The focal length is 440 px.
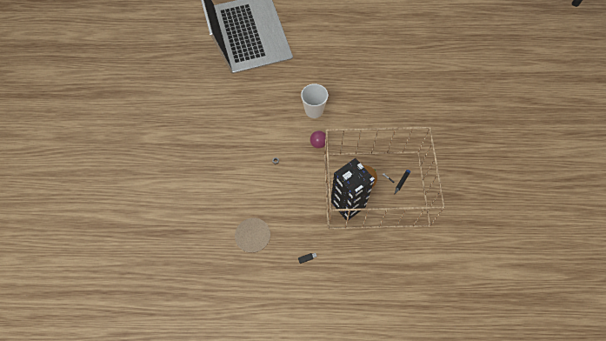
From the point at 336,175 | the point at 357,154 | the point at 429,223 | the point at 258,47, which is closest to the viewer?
the point at 336,175

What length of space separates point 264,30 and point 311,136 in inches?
19.61

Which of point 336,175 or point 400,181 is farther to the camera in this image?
point 400,181

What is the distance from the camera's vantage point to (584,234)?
129.1 centimetres

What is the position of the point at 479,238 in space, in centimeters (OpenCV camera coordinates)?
(51.0, 19.7, 128.9)

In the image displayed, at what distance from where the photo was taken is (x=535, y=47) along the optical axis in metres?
1.589

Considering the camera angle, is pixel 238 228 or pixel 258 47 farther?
pixel 258 47

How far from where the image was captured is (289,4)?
169.2 cm

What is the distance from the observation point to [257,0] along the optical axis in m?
1.687

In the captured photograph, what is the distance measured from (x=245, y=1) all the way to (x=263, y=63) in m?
0.315

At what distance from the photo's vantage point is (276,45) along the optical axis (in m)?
1.590

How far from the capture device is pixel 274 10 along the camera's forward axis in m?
1.665

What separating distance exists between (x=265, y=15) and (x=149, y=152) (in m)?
0.675

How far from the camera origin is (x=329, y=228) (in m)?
1.301

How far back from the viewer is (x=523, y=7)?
65.87 inches

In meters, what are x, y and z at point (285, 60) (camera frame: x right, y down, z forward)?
(-0.063, -0.392, 1.568)

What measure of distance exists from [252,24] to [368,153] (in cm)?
66.8
